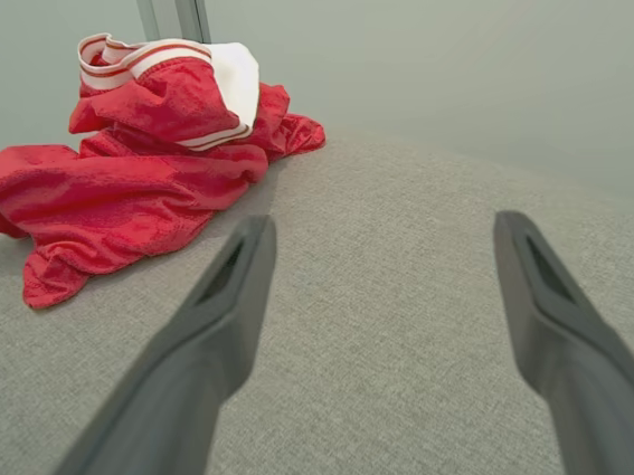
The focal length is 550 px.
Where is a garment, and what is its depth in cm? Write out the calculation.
Position in the image: (113, 202)
Opposite edges: (27, 260), (248, 49)
Apparent size = √((248 - 27)² + (260 - 49)²) = 306 px
Real size ≈ 21.3 cm
Depth = focal length × real size / apparent size = 550 × 21.3 / 306 = 38.3 cm
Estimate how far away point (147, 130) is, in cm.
35.7
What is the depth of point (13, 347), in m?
0.303
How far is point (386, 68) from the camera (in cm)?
87.7
